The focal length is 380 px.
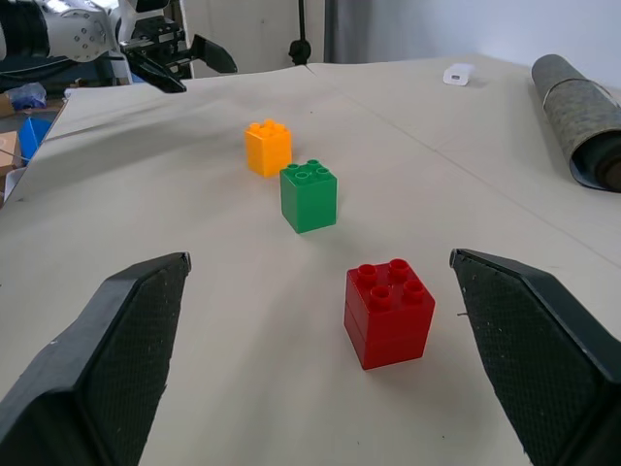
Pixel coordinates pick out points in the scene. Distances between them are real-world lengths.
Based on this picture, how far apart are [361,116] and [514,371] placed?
1.475ft

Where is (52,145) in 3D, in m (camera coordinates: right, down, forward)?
(-0.283, -0.096, 0.426)

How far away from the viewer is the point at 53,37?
0.358 metres

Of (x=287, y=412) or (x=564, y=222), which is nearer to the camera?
(x=287, y=412)

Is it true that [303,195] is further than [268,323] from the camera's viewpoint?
Yes

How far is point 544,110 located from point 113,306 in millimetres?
538

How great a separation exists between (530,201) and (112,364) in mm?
333

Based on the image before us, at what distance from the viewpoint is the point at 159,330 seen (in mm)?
80

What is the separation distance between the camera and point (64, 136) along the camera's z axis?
1.471 ft

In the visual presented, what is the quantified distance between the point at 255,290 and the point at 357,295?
7.6 cm

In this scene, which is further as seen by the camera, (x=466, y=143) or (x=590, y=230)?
(x=466, y=143)

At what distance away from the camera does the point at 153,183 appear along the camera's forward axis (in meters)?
0.348

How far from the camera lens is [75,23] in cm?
36.4

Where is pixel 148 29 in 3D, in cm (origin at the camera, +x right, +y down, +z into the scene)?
(-16.6, -21.4, 40.4)

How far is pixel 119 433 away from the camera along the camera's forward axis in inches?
2.47

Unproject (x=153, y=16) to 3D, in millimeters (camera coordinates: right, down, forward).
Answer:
(-162, -230, 407)

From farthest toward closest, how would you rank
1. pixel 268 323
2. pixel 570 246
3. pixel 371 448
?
1. pixel 570 246
2. pixel 268 323
3. pixel 371 448

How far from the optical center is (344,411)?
0.166 metres

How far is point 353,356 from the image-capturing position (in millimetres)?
190

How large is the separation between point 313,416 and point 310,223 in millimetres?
143

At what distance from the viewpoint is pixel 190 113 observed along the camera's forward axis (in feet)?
1.669

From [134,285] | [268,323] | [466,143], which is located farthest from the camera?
[466,143]

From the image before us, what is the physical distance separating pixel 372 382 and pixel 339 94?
1.589 ft
